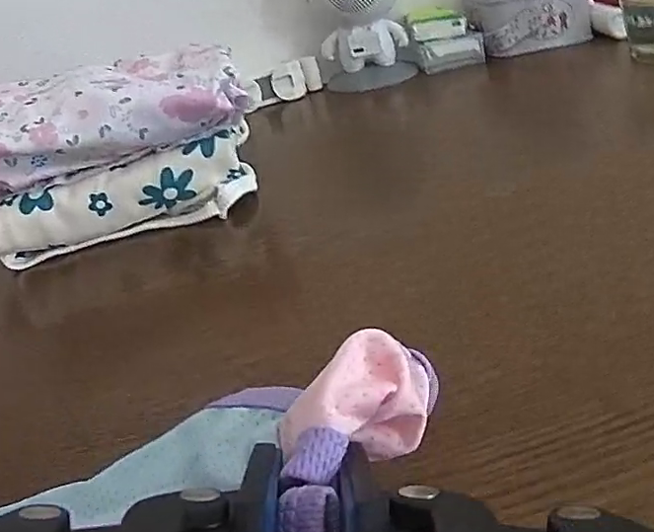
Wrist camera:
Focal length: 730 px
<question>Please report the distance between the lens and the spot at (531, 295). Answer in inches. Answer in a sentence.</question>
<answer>I'd say 11.2 inches.</answer>
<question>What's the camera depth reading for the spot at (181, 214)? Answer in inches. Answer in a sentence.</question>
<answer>That's 17.3 inches.</answer>
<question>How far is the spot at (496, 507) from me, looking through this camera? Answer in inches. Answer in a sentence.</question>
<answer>The depth is 7.7 inches.</answer>
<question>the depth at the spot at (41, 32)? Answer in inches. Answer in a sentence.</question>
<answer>I'd say 25.1 inches.</answer>
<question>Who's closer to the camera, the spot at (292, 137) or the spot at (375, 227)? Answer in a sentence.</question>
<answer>The spot at (375, 227) is closer.</answer>
